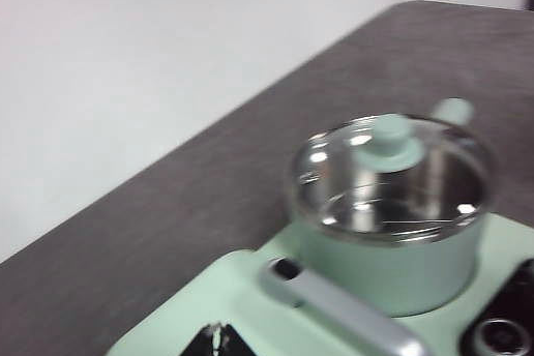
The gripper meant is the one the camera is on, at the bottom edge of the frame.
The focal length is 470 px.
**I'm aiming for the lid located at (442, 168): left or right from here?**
right

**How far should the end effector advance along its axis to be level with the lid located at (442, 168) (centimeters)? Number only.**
30.3

